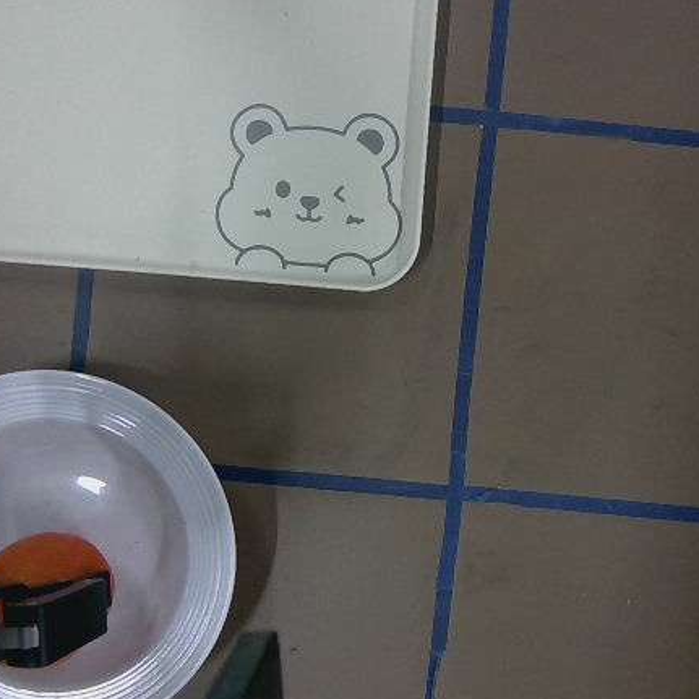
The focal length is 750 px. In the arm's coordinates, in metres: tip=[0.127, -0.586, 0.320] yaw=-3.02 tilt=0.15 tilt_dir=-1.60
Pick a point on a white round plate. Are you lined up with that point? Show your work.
White round plate: at (80, 458)
Going straight down, the gripper lands at: (459, 483)
Gap right in the image ≈ -0.235 m
Gap up in the image ≈ 0.023 m
Image right, in the arm's axes = (cos(yaw), sin(yaw)) = (cos(-3.02), sin(-3.02)) = (-0.993, -0.121)
Image up, in the arm's axes = (-sin(yaw), cos(yaw)) = (0.121, -0.993)
Move = gap right · image right + gap up · image up = -0.235 · (-0.993, -0.121) + 0.023 · (0.121, -0.993) = (0.236, 0.006) m
New position = tip + move = (0.127, -0.586) + (0.236, 0.006) = (0.363, -0.580) m
Length of the move = √(0.236² + 0.006²) = 0.236 m
Lined up (within 0.02 m)? 0.236 ≥ 0.02, so no
